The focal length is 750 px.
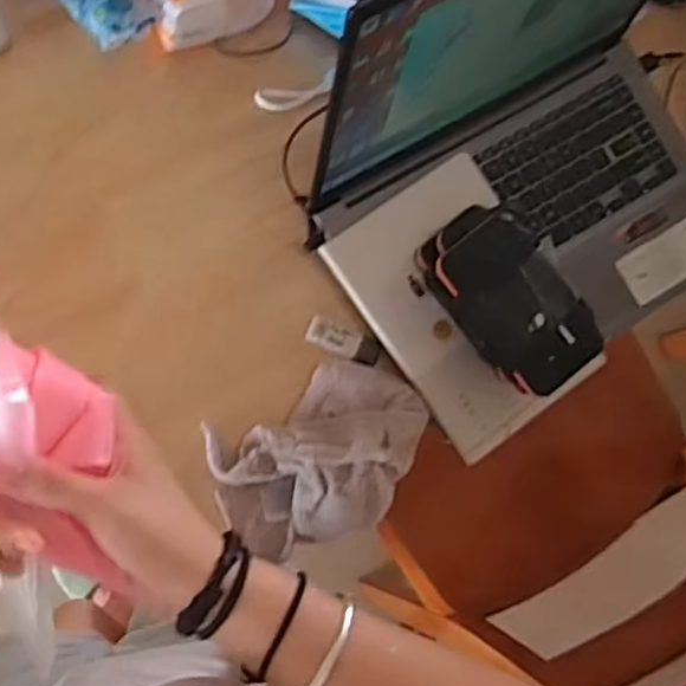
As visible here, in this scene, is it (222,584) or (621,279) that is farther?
(621,279)

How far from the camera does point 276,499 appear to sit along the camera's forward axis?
577 millimetres

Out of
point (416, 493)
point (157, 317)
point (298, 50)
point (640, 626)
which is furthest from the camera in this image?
point (416, 493)

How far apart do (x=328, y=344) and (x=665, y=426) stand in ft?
2.23

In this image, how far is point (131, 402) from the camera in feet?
1.82

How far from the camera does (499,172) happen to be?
664 mm

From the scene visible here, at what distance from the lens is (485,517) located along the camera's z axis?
4.190 ft

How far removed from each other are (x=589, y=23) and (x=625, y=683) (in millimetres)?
627

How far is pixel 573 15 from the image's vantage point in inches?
24.20

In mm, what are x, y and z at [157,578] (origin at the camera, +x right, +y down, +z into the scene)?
(-89, 112, 344)

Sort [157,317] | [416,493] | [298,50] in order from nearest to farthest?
[157,317]
[298,50]
[416,493]

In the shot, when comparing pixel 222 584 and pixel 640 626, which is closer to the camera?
pixel 222 584

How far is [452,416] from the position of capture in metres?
0.61

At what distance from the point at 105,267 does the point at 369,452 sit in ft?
0.81

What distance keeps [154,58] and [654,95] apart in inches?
17.45

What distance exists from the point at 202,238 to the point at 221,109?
4.27 inches

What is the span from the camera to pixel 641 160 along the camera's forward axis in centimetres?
70.6

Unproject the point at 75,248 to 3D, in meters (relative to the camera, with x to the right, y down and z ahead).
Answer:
(-0.213, -0.074, 0.561)

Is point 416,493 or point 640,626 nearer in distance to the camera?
point 640,626

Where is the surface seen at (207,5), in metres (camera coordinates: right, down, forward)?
(-0.106, -0.256, 0.560)

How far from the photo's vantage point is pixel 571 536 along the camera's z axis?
1.20m

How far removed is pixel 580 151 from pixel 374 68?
0.27 m

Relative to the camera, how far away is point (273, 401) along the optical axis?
1.940ft
